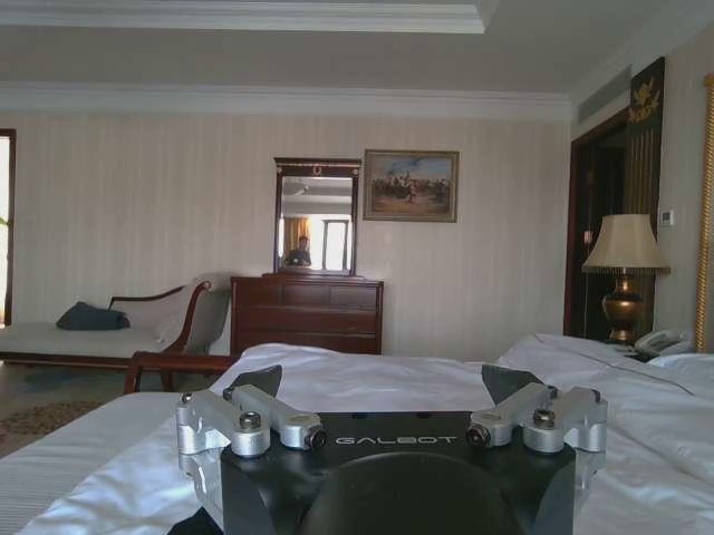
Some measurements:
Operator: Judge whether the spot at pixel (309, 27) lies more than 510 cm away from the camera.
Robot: No
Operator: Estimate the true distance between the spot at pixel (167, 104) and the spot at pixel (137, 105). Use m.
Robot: 0.258 m
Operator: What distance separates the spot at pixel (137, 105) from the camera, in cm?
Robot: 369.0 cm
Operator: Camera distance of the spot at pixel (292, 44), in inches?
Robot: 113.6 in
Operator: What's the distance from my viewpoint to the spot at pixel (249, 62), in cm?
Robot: 317.8 cm
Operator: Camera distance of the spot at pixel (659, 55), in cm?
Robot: 248.2 cm
